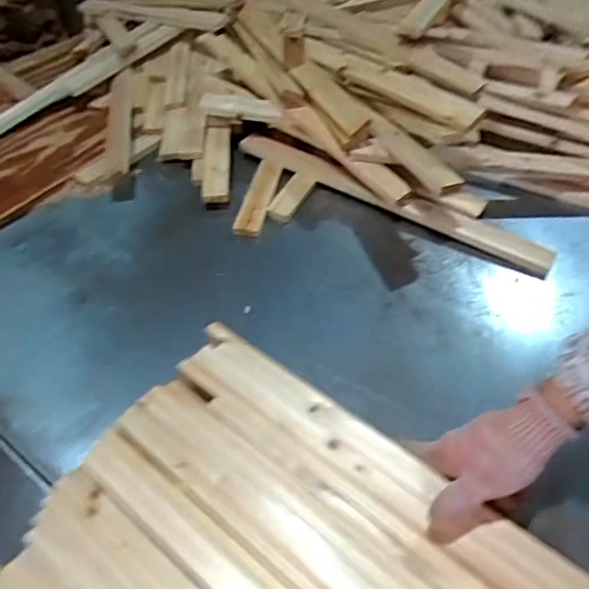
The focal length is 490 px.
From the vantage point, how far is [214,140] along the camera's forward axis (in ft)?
2.85

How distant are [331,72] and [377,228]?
30.6cm

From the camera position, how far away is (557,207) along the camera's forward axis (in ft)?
2.62

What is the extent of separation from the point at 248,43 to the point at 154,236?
499 mm

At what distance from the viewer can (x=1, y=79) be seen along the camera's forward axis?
3.337 feet

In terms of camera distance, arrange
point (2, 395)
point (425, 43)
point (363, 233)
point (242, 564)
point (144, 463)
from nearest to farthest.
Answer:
1. point (242, 564)
2. point (144, 463)
3. point (2, 395)
4. point (363, 233)
5. point (425, 43)

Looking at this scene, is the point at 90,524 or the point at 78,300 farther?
the point at 78,300

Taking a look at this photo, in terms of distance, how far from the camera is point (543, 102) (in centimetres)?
83.7

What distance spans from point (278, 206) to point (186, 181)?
0.556 ft

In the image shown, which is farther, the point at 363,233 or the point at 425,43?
the point at 425,43

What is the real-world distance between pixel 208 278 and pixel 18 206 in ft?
1.20

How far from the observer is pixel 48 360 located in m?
0.62

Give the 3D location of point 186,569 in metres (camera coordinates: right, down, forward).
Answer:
(-0.092, 0.235, 0.421)

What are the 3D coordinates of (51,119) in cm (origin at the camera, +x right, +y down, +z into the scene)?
(-48.1, -34.6, 97.4)

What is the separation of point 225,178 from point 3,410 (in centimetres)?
45.4

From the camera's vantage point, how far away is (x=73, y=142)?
3.008 feet

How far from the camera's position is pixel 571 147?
802 millimetres

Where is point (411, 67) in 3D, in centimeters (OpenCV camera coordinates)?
(20.0, -38.8, 84.5)

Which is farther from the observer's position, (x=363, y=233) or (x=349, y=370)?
(x=363, y=233)

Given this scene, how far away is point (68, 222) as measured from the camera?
78.1 centimetres

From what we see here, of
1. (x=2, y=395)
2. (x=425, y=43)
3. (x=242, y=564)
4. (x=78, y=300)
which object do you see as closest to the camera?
(x=242, y=564)

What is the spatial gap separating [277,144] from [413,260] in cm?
32.8

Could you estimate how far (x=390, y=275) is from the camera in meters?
0.71
